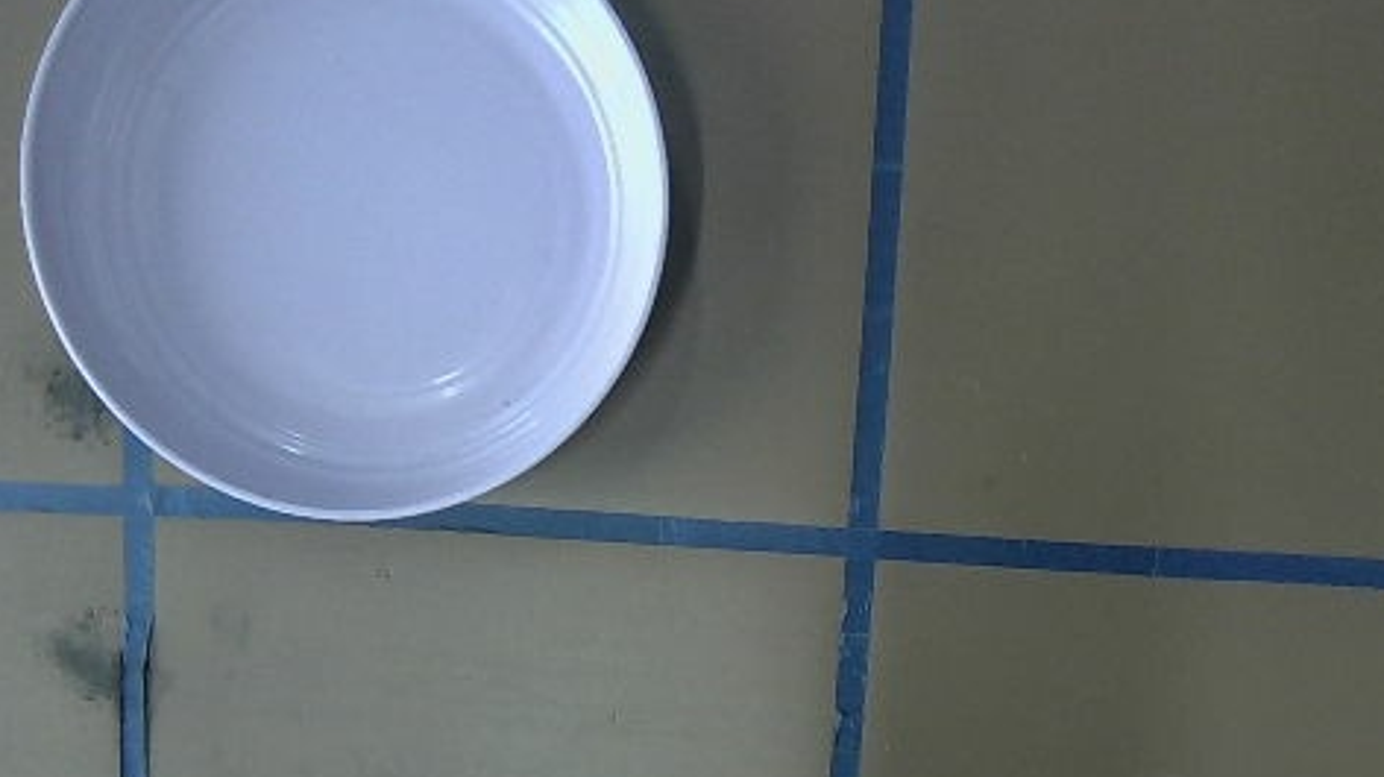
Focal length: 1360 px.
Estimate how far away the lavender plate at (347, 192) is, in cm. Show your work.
Actual size ≈ 19.9 cm
Edge pixels: (21, 202), (667, 202)
Size in pixels = 667 - 21 = 646 px
Depth = focal length · actual size / size in pixels = 1360 · 19.9 / 646 = 41.9 cm
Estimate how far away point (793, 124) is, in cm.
43.5
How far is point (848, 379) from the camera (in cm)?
44.4
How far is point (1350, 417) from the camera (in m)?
0.444
